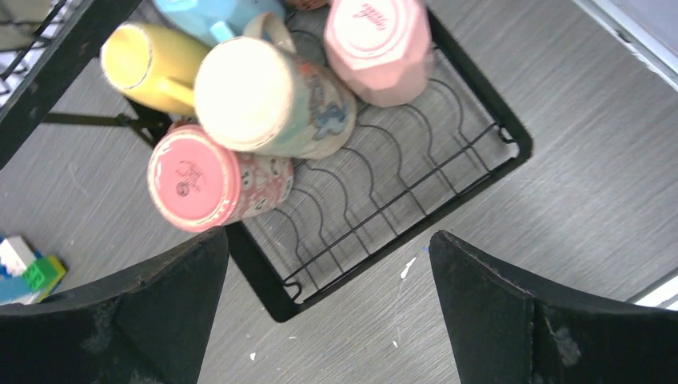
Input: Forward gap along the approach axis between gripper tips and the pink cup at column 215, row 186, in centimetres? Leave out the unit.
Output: 9.4
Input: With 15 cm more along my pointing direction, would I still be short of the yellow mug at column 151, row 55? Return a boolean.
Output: True
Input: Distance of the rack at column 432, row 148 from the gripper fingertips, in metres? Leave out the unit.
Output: 0.230
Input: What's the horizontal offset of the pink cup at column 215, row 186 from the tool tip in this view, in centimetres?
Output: 8.8 to the left
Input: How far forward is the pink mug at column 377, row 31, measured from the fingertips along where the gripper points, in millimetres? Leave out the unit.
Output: 147
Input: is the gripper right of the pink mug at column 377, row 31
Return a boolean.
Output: False
